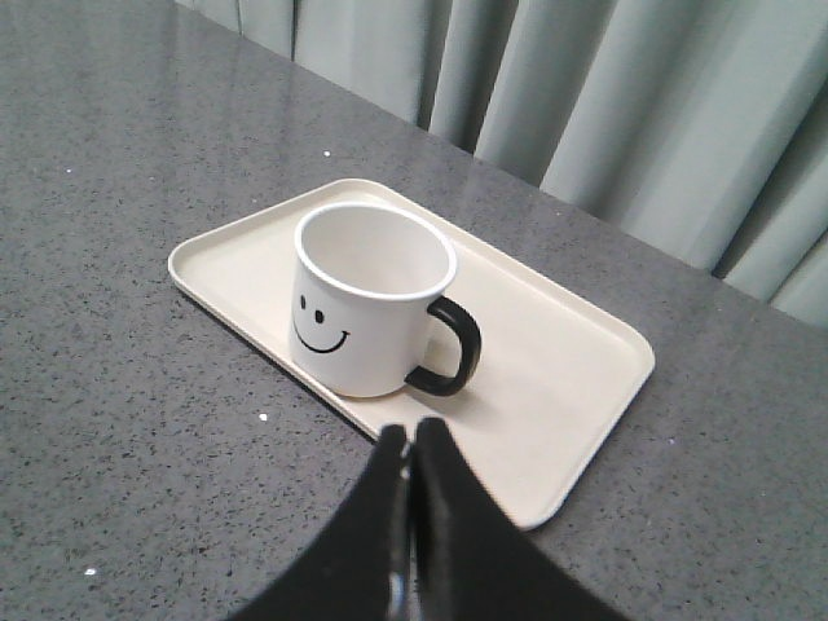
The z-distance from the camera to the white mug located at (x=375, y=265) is 41.5 centimetres.
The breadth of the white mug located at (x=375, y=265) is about 8.7 centimetres.
